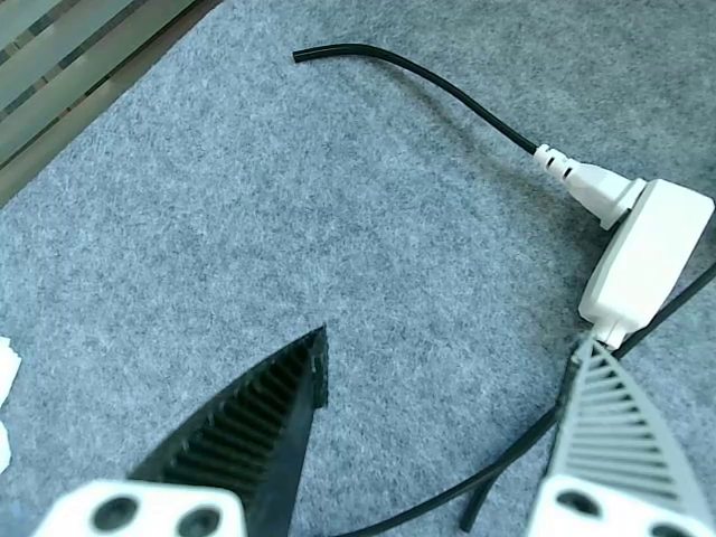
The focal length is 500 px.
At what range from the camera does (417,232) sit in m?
0.20

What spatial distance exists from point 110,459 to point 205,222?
0.332 ft

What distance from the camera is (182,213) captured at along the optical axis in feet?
0.72

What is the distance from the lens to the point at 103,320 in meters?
0.21

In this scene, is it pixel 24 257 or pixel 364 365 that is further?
pixel 24 257

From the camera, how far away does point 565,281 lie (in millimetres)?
186

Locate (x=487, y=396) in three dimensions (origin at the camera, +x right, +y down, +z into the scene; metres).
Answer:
(0.046, 0.046, 0.181)

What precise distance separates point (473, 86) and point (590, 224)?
0.243 feet

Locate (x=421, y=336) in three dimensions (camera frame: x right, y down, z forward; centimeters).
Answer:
(2.4, 2.5, 19.0)

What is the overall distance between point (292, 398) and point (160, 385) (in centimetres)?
12.0

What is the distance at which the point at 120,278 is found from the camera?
21.7 centimetres

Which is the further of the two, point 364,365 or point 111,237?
point 111,237

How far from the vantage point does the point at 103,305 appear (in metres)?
0.21

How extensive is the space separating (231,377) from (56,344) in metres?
0.08

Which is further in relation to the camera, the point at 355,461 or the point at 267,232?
the point at 267,232

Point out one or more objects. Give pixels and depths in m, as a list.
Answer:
- white corded block (649, 261): 0.156 m

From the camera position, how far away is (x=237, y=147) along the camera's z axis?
22.4 cm

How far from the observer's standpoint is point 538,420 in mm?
175
